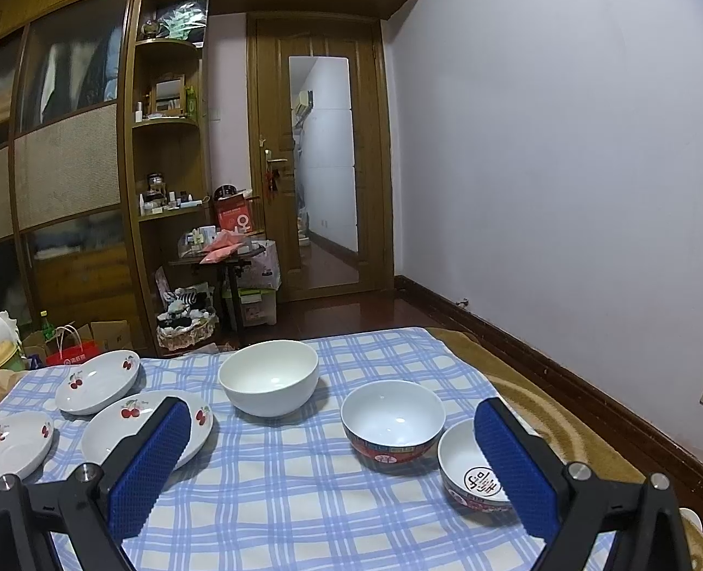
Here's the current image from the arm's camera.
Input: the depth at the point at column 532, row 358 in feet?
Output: It's roughly 4.0 ft from the lens.
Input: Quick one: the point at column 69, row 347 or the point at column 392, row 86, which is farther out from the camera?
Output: Farther: the point at column 392, row 86
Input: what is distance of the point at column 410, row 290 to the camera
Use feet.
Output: The camera is 7.4 ft from the point at column 410, row 290.
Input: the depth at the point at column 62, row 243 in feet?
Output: 3.9 ft from the camera.
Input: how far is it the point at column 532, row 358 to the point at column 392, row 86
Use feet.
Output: Somewhere around 6.3 ft.
